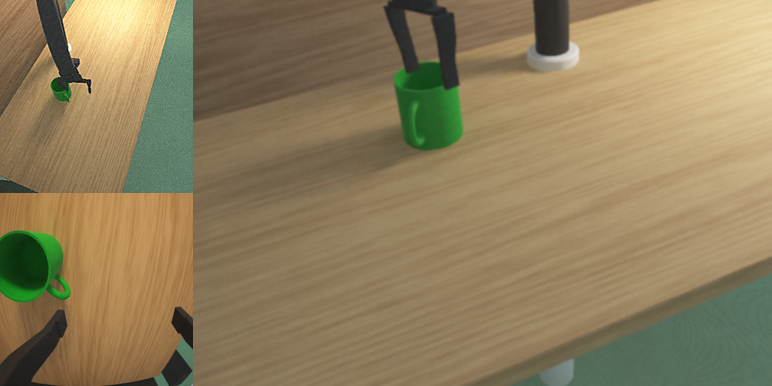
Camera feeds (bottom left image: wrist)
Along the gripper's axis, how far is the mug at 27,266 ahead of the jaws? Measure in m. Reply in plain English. The axial distance from the jaws to the mug at 27,266 is 0.118 m.
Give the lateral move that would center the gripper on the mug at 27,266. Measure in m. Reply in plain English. The sideways correction needed to align the end effector with the mug at 27,266 is 0.164 m to the left.
